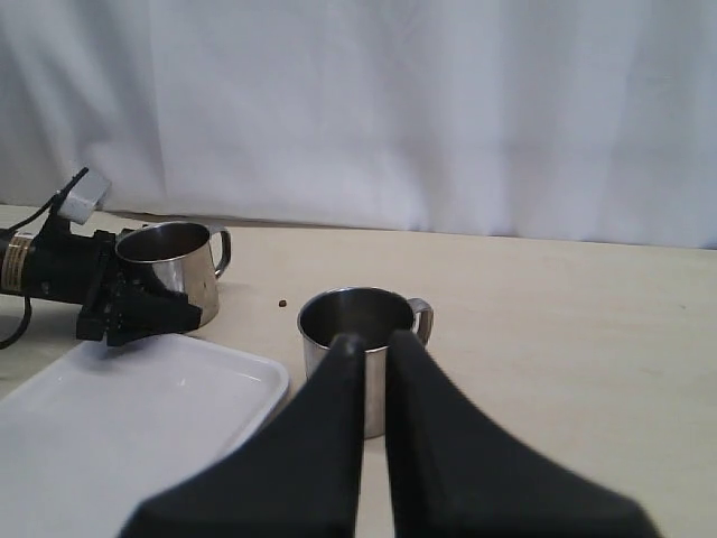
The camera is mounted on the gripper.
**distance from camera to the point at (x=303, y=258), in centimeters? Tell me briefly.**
Approximately 67.0 cm.

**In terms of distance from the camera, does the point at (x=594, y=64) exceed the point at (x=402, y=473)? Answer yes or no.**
yes

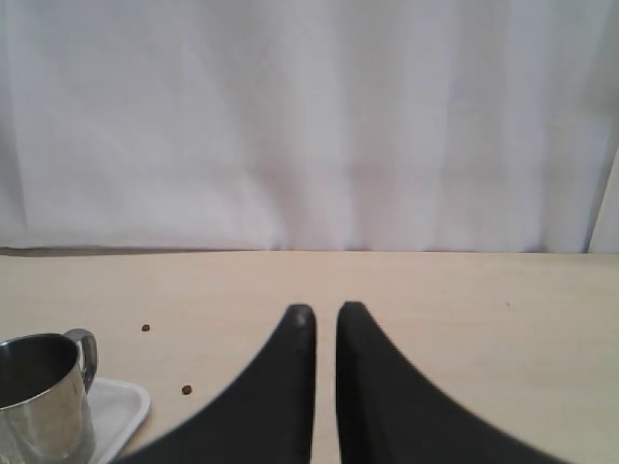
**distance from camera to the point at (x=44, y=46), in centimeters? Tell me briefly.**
Approximately 64.8 cm.

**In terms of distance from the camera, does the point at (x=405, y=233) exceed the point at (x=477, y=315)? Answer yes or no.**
yes

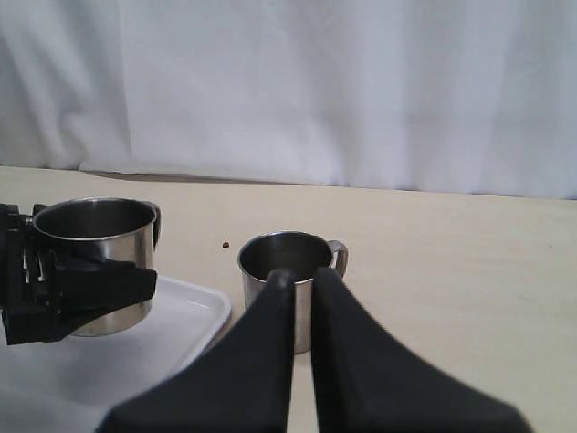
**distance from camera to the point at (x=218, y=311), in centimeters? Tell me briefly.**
Approximately 45.7 cm.

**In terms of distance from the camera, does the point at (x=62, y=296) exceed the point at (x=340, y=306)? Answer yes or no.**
yes

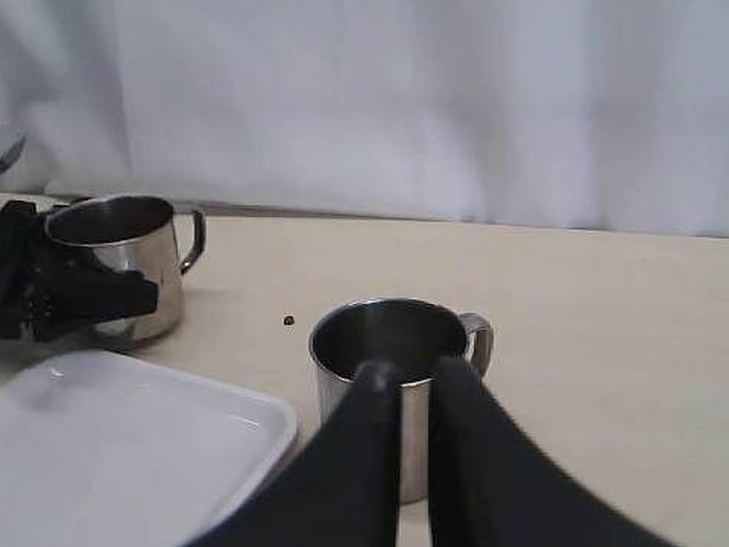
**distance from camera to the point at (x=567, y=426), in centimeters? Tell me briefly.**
Approximately 45.8 cm.

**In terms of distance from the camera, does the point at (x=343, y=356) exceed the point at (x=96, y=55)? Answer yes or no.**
no

